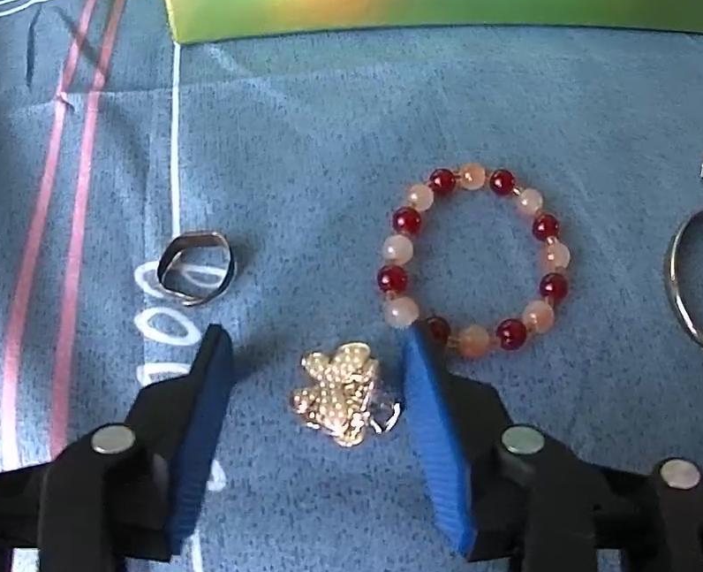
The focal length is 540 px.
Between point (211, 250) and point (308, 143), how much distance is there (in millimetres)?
49

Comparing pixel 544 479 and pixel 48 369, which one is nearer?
pixel 544 479

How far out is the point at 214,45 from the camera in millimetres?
194

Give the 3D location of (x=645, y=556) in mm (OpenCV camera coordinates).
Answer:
(43, 41, 64)

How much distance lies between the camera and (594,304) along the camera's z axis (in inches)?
5.65

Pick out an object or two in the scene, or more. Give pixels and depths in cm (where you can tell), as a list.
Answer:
- gold pearl brooch (343, 405): 12.2 cm
- bent silver ring (196, 266)

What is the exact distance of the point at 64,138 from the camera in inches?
6.56

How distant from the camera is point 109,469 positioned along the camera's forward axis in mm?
72

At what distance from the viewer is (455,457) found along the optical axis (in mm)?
81

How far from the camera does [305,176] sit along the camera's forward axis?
16.2 cm

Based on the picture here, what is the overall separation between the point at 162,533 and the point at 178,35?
7.17 inches

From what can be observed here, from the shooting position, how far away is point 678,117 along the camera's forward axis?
186 millimetres

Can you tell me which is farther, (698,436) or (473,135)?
(473,135)

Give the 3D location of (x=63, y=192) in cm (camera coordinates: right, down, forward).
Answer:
(-9.3, -2.8, 15.6)

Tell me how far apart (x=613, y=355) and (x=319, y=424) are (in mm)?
80

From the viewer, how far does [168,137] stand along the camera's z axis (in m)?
0.169

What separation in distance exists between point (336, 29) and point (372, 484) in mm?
167
